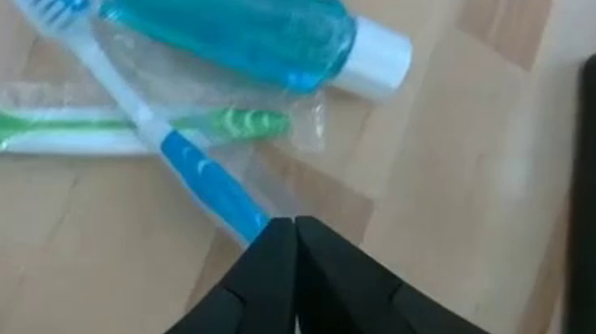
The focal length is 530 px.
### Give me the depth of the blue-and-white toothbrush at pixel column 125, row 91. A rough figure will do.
The scene depth at the blue-and-white toothbrush at pixel column 125, row 91 is 13 cm.

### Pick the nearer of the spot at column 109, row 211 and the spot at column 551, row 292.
When the spot at column 109, row 211 and the spot at column 551, row 292 are compared by distance to the camera, the closer is the spot at column 109, row 211.

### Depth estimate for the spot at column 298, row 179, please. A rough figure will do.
The spot at column 298, row 179 lies at roughly 17 cm from the camera.

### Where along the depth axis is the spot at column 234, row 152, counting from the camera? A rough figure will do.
The spot at column 234, row 152 appears at a camera distance of 16 cm.

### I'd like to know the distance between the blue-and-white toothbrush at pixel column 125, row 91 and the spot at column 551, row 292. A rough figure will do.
The straight-line distance between the blue-and-white toothbrush at pixel column 125, row 91 and the spot at column 551, row 292 is 17 cm.

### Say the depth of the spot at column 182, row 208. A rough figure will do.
The distance from the camera to the spot at column 182, row 208 is 15 cm.

